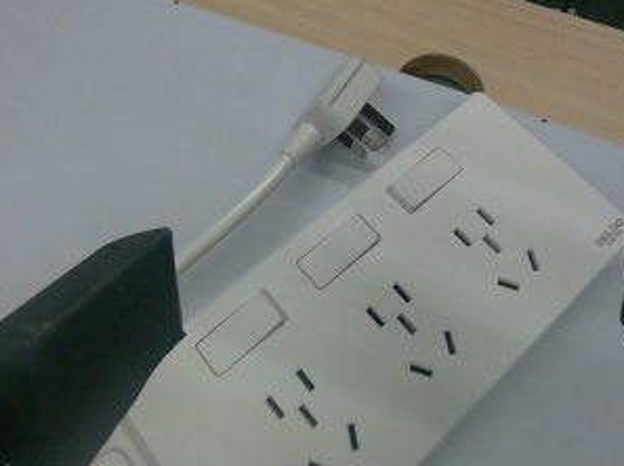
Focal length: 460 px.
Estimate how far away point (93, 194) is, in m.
0.200
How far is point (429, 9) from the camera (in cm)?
27.4
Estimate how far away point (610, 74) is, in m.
0.259
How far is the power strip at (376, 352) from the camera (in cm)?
15.4
